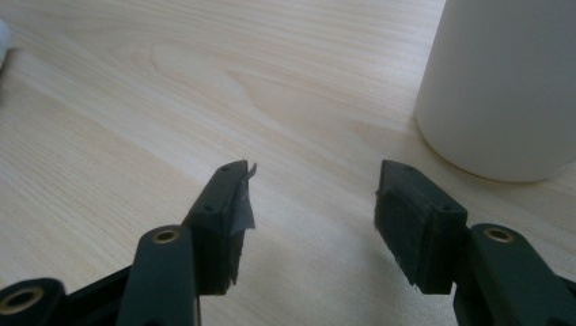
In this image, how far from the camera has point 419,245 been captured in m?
0.073

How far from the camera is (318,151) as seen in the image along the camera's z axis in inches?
5.78

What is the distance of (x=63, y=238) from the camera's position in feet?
0.447

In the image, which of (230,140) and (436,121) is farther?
(230,140)

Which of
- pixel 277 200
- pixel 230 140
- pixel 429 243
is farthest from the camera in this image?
pixel 230 140

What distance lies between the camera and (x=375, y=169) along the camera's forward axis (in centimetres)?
13.8

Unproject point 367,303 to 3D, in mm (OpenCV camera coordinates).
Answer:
(29, 52, 109)

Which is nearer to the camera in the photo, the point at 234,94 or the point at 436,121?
the point at 436,121

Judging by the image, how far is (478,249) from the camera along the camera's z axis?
6.1cm

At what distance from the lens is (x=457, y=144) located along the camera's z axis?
0.121m

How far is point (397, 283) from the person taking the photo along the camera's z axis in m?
0.111

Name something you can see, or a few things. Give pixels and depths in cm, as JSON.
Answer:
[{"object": "white round cup", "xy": [503, 88], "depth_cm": 9.2}]

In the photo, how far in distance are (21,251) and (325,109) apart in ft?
0.529

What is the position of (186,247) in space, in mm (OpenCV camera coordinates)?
(-21, 17, 60)

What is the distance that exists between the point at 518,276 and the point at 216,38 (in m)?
0.209

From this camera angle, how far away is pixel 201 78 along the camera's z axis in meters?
0.186

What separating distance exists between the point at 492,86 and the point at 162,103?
0.164 m

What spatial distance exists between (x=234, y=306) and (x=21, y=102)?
0.197 meters
